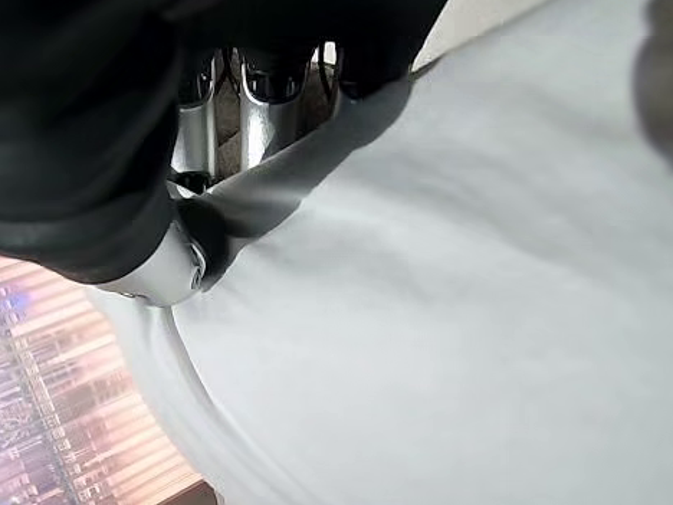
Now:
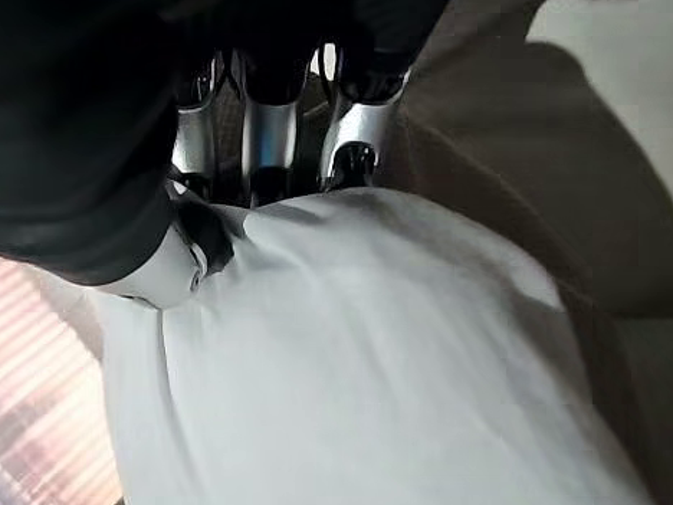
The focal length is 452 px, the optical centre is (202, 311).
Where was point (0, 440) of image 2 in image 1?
[71, 408]
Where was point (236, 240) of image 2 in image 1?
moved
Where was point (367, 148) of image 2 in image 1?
moved
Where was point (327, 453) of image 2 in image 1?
out of view
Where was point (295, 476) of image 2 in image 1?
out of view
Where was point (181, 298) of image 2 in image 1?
moved
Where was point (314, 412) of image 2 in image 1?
out of view
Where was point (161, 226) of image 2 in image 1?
on the gripper
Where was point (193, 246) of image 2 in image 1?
on the gripper
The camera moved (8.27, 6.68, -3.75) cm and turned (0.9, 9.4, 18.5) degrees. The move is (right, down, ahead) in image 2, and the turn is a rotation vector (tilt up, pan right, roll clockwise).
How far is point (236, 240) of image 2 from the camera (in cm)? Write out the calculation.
In image 1: it moved, so can't triangulate
Depth by eye ~ 11.6 cm
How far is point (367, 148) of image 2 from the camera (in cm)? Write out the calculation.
In image 1: it moved, so can't triangulate
Depth by eye ~ 11.7 cm
